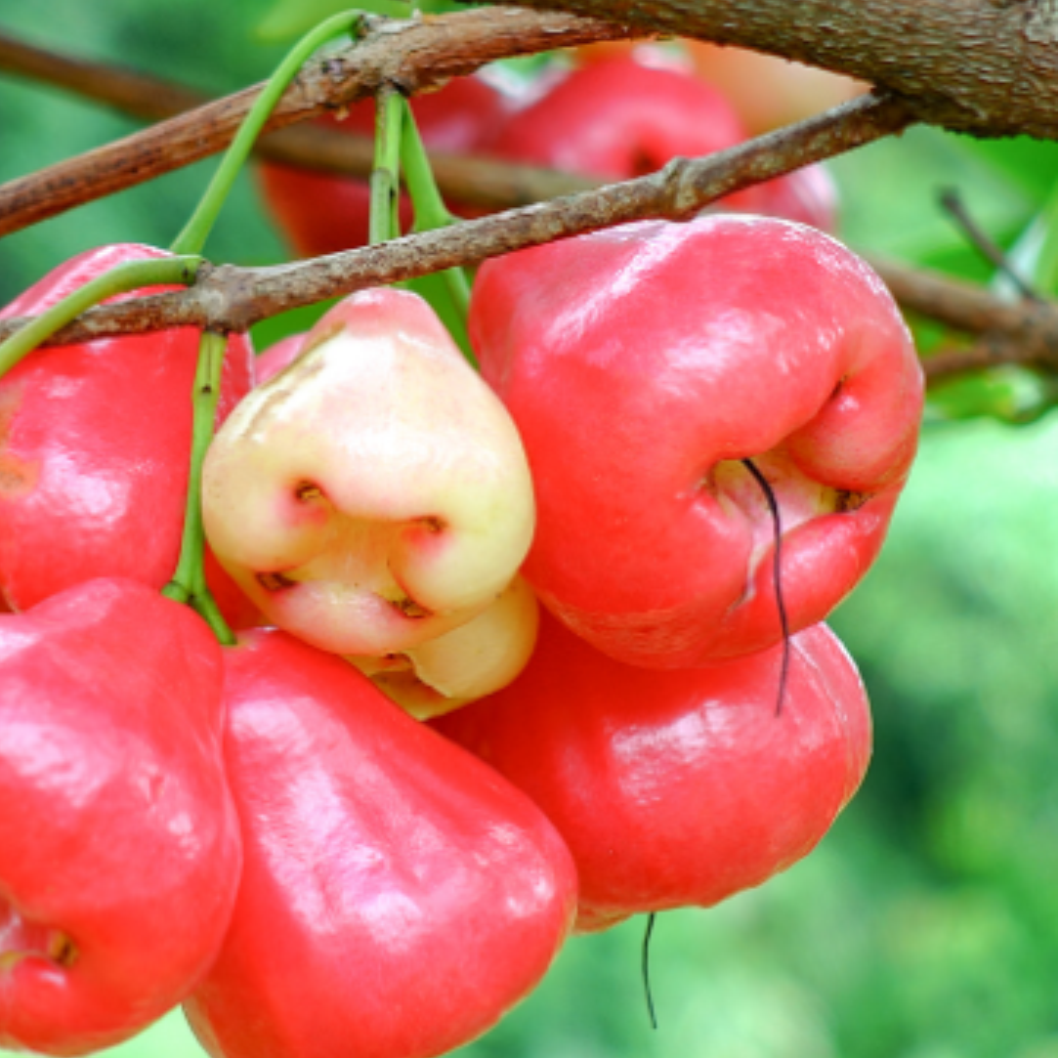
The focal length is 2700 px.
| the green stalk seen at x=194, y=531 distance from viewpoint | 28.0 cm. |
